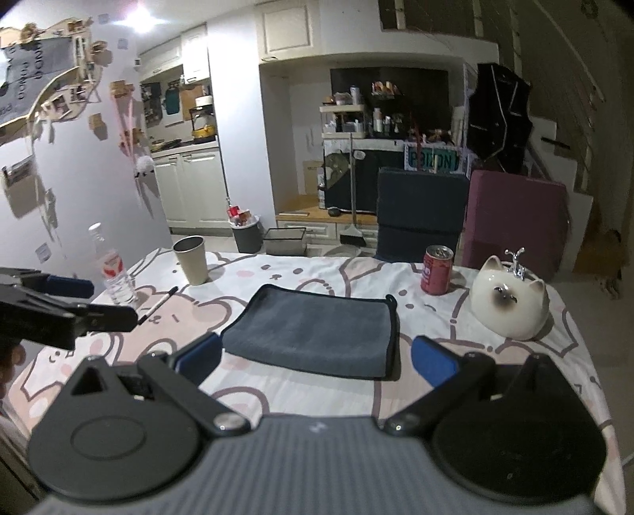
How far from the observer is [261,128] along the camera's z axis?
2.006 m

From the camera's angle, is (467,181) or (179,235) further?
(179,235)

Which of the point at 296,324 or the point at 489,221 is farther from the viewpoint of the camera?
the point at 489,221

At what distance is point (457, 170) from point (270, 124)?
1436 millimetres

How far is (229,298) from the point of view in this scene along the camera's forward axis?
24.80 inches

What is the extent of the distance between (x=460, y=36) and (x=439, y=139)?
0.825 meters

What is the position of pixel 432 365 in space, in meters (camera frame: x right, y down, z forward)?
(0.048, 0.040, 0.111)

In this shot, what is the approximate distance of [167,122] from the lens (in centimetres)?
267.2

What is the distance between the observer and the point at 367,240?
7.152 ft

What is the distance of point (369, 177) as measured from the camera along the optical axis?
205.4 cm

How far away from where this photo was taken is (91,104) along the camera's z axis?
739mm

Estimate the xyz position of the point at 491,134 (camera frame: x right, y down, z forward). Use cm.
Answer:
(111.6, -86.7, 151.4)

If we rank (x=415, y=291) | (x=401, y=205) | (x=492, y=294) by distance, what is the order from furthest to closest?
(x=401, y=205) → (x=415, y=291) → (x=492, y=294)

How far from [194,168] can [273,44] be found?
128.3 centimetres

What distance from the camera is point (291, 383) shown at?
0.434 meters

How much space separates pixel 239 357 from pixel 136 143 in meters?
1.073

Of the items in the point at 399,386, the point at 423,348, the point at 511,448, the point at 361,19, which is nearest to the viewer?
the point at 511,448

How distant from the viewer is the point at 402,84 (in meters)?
1.891

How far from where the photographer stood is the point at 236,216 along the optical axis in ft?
7.336

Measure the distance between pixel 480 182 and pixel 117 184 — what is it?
1878 millimetres

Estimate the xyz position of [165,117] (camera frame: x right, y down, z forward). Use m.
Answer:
(-1.697, -1.698, 2.653)

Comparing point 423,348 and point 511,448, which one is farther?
point 423,348

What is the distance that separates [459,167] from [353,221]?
2.841ft
